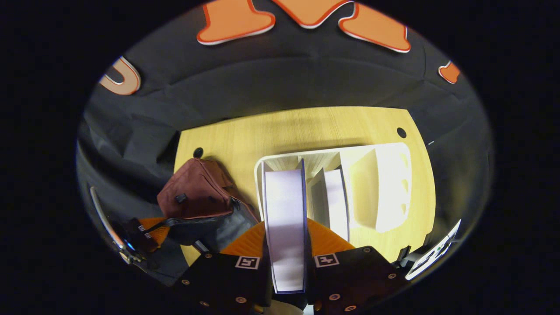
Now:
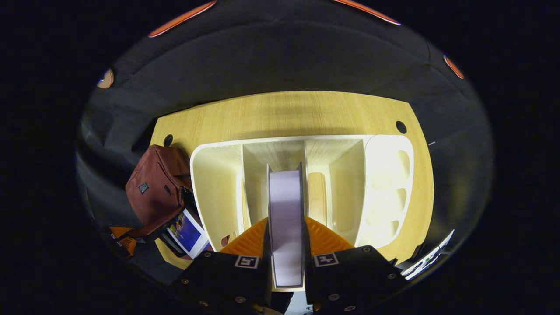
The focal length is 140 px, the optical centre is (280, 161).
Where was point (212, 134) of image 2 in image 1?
[246, 147]
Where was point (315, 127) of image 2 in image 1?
[333, 138]
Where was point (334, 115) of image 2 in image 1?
[347, 127]
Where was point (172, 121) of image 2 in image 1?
[198, 135]
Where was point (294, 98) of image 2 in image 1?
[313, 114]
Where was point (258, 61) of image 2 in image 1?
[292, 87]
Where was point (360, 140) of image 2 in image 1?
[371, 150]
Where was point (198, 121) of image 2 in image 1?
[229, 135]
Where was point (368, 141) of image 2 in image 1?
[377, 150]
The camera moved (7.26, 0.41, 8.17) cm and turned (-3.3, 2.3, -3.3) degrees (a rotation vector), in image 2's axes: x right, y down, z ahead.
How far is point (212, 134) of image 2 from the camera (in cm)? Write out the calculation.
Same point in image 1: (246, 147)
Lens distortion: too large to triangulate
Estimated depth ≈ 38.8 cm
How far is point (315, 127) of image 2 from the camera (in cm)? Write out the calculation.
Same point in image 1: (333, 138)
Lens distortion: too large to triangulate
Estimated depth ≈ 37.3 cm
